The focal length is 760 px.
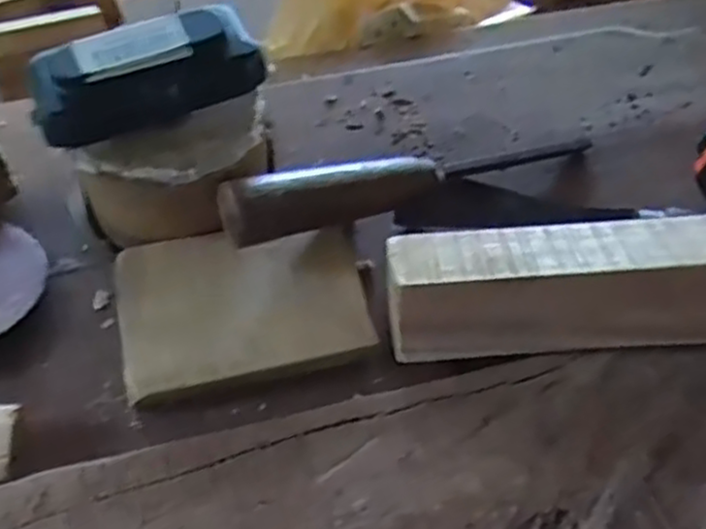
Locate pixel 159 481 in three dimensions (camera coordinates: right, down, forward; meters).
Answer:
(-0.083, 0.093, 0.323)

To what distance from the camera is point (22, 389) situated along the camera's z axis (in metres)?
0.37

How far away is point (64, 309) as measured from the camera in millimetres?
396

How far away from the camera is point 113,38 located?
0.35m

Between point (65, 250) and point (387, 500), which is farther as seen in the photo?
point (65, 250)

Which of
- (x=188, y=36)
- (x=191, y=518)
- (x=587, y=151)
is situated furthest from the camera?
(x=587, y=151)

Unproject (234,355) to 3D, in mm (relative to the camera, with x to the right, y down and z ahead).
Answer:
(-58, 44, 368)

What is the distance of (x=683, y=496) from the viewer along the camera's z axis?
1.106 ft

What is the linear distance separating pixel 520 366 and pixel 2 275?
0.875ft

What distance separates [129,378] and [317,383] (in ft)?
0.30

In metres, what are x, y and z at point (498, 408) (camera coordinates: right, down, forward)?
(0.068, 0.067, 0.351)

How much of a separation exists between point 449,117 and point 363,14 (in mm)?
148

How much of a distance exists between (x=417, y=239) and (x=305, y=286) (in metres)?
0.06

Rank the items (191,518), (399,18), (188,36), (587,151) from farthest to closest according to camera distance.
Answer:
1. (399,18)
2. (587,151)
3. (188,36)
4. (191,518)

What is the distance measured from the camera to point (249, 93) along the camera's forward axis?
379 mm

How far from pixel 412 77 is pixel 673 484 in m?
0.29

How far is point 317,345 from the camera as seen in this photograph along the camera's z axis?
0.37m

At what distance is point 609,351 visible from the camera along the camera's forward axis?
0.36 metres

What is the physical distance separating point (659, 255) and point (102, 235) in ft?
0.96

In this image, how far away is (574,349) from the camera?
363 millimetres

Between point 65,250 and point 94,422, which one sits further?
point 65,250

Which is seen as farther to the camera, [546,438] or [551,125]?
[551,125]

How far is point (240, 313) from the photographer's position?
37.9 centimetres
